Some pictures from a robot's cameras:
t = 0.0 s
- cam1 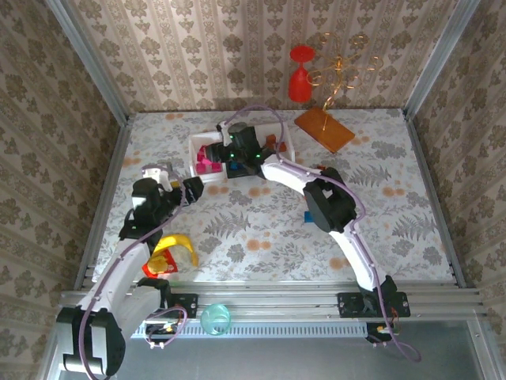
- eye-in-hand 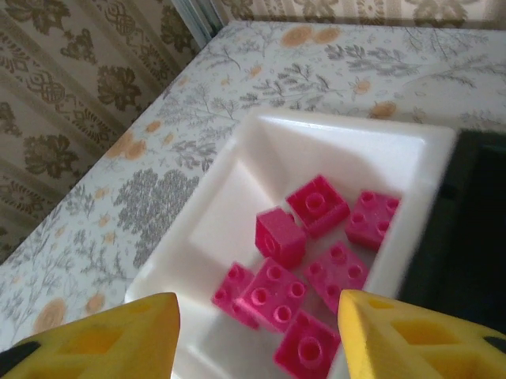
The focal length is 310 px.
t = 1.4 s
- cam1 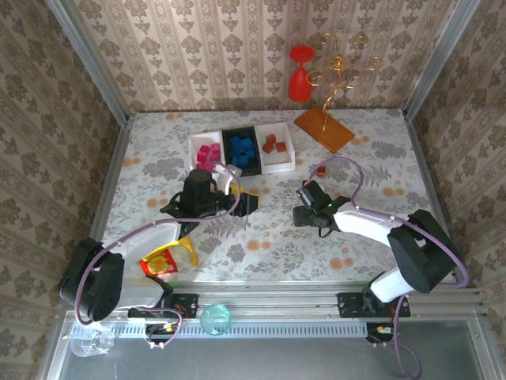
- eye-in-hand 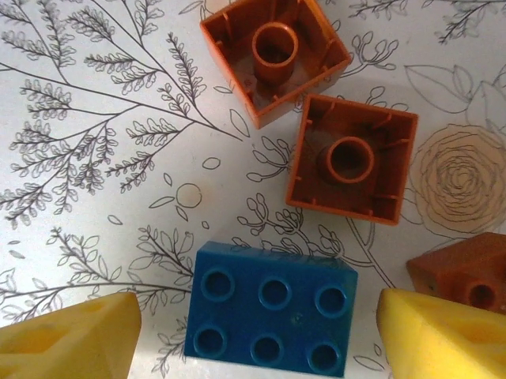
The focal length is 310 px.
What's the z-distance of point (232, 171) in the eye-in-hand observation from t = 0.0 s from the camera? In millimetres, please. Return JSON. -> {"result_mm": 193}
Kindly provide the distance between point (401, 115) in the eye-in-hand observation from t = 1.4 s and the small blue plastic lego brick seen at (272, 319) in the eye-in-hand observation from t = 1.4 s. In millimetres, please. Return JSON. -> {"result_mm": 67}
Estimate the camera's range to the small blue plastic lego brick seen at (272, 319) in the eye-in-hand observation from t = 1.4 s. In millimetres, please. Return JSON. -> {"result_mm": 87}
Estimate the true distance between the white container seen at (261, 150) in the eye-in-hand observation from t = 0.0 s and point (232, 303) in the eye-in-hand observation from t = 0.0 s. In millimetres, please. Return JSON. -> {"result_mm": 102}
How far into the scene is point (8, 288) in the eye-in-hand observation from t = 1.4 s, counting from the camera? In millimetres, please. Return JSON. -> {"result_mm": 109}
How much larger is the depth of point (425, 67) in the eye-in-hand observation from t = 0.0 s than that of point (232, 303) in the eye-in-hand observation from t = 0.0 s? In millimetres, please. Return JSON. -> {"result_mm": 68}
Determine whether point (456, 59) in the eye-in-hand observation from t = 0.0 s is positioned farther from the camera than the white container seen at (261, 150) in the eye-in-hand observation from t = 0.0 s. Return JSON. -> {"result": true}
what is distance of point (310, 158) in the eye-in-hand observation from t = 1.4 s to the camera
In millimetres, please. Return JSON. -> {"result_mm": 107}
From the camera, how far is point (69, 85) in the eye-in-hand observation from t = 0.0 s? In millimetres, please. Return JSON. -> {"result_mm": 424}
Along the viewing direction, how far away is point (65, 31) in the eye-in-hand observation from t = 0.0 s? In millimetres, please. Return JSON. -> {"result_mm": 400}
